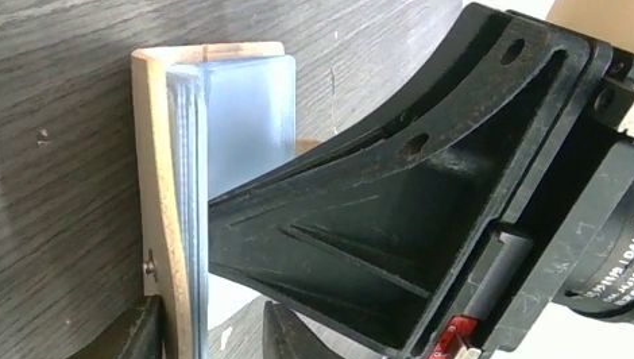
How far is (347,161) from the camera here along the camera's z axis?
7.02 inches

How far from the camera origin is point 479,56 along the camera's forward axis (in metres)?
0.186

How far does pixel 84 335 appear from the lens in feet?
0.521

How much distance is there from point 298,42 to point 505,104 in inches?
5.24

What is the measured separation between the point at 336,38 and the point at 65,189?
0.678ft

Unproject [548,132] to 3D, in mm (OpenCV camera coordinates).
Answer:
(58, -11, 161)

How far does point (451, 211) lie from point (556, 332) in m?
0.691

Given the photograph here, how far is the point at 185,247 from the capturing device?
13.8cm

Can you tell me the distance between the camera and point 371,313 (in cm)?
19.0

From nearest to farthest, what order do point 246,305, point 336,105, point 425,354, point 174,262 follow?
point 174,262
point 425,354
point 246,305
point 336,105

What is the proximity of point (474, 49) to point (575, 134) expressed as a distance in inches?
1.52

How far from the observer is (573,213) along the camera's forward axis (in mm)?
160

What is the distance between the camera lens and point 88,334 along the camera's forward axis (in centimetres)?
16.0

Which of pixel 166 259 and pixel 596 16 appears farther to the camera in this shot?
pixel 596 16

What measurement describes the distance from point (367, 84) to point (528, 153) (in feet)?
0.748

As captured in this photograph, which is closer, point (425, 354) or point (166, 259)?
point (166, 259)

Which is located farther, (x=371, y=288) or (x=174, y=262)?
(x=371, y=288)

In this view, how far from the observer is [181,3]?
190 mm

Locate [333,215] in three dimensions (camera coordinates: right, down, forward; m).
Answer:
(0.004, 0.011, 0.180)

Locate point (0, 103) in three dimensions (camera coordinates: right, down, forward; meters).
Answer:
(-0.073, -0.018, 0.127)

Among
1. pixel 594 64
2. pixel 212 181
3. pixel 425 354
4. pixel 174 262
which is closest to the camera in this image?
pixel 174 262

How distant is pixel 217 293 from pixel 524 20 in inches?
5.49

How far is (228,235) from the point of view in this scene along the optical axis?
18.0 cm
